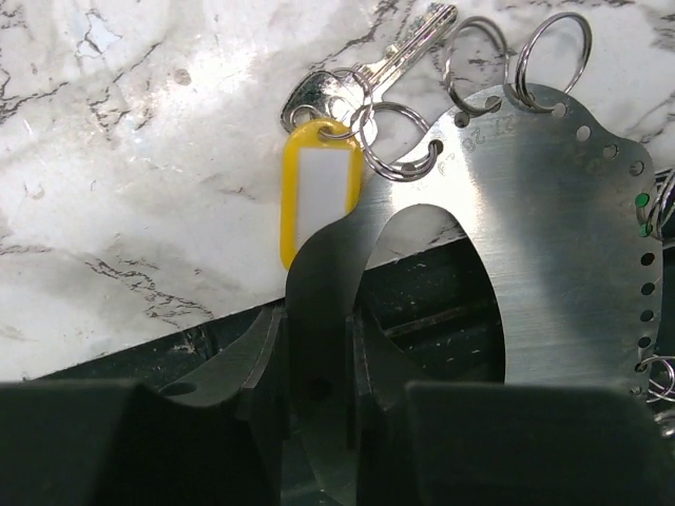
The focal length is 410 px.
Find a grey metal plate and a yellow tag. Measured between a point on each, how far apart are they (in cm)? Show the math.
Grey metal plate: pixel (542, 205), depth ~ 12.1 cm
Yellow tag: pixel (322, 169), depth ~ 11.6 cm
Offset across the image ~ 6.5 cm
Depth offset = 12.1 - 11.6 = 0.5 cm
Straight-line distance = sqrt(offset across the image**2 + depth offset**2) = sqrt(6.5**2 + 0.5**2) = 6.5 cm
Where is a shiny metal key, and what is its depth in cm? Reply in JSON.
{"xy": [333, 97], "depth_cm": 11.3}
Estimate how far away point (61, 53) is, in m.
0.11
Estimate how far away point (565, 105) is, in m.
0.11
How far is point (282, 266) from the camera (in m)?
0.13
